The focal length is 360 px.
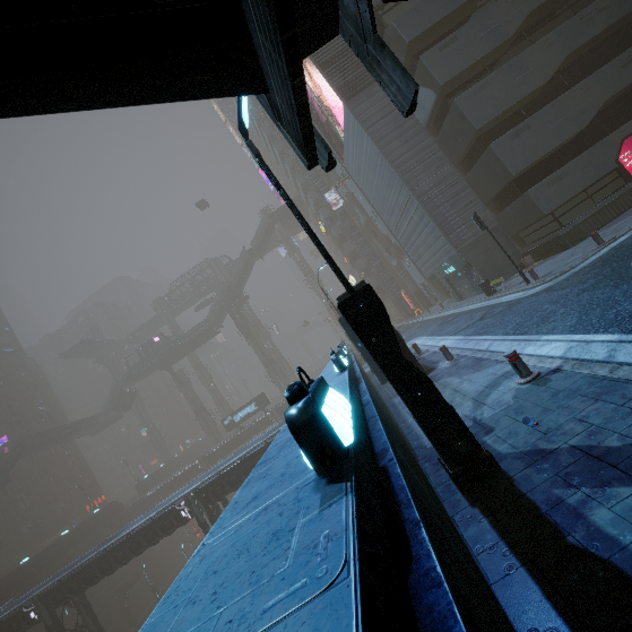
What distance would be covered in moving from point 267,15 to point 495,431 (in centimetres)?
614

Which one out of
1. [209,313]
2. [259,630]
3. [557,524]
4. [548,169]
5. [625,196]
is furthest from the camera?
[209,313]

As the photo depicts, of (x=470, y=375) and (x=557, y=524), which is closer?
(x=557, y=524)

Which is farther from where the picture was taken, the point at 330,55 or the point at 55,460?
the point at 55,460

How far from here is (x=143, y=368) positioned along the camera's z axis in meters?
62.0

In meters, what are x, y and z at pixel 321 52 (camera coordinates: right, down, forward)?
(0.38, -17.23, 23.29)

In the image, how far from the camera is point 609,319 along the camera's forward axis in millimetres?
7111

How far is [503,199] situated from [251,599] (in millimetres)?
23771

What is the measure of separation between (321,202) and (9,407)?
60155 millimetres

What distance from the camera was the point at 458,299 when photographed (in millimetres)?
26934

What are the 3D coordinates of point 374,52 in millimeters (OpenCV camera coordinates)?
(730, -3266, 4421)

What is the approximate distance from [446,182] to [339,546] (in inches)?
953

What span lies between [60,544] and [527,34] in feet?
213

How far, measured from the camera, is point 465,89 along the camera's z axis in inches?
780

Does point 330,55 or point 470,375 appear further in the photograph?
point 330,55

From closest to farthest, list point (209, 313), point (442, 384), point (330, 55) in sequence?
point (442, 384)
point (330, 55)
point (209, 313)

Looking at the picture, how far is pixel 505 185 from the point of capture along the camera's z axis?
19930mm

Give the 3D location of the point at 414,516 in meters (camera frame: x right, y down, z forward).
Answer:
(0.50, 1.01, 1.85)

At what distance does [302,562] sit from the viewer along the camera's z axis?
1314 millimetres

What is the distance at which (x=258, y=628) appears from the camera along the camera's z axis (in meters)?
1.11

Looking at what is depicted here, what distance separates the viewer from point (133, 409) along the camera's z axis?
257 ft

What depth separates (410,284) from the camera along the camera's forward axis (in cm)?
4330

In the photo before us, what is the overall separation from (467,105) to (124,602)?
203 ft
